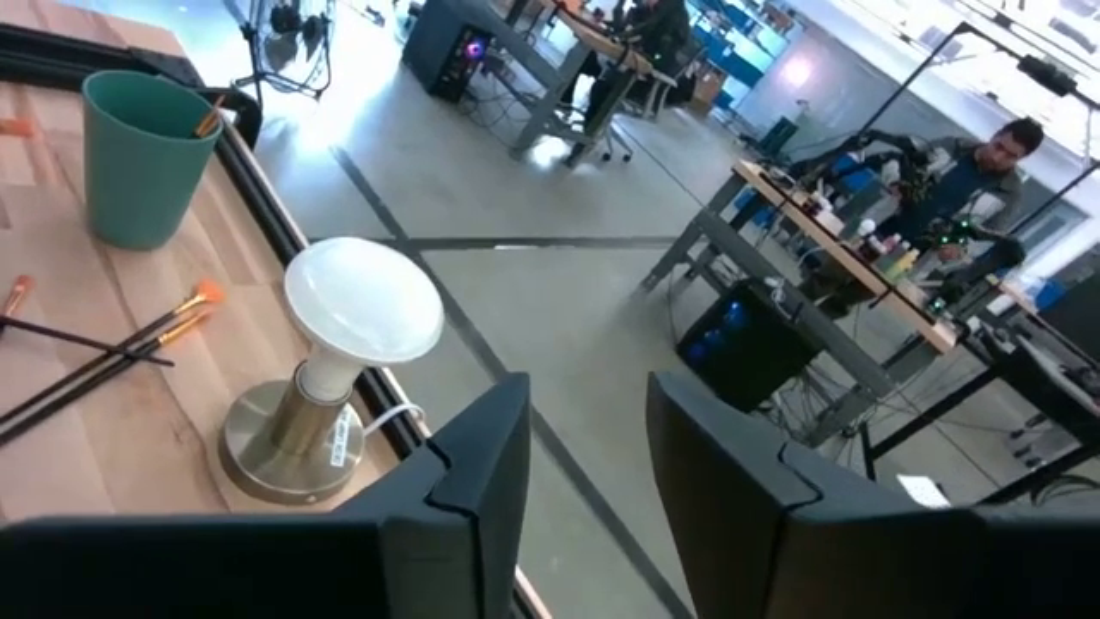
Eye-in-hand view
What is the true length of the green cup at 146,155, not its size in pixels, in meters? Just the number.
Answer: 0.136
